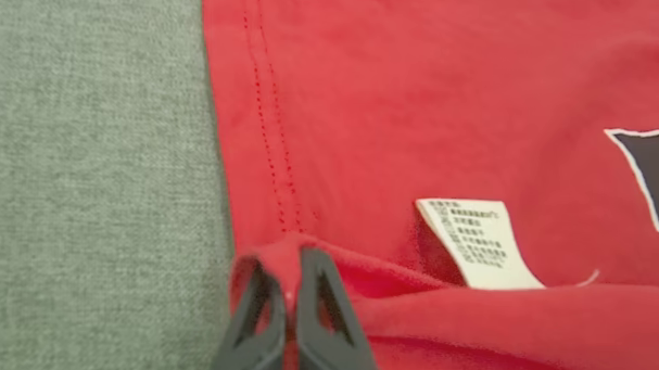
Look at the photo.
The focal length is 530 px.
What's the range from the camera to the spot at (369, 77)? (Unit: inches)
Approx. 6.4 in
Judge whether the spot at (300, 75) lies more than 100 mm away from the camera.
Yes
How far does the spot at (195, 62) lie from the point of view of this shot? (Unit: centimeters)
Approx. 13.8 cm
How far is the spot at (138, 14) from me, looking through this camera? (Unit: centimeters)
Approx. 13.9 cm
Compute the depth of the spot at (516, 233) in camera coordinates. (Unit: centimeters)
Approx. 15.1 cm
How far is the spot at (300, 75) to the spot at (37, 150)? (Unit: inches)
Approx. 2.8 in
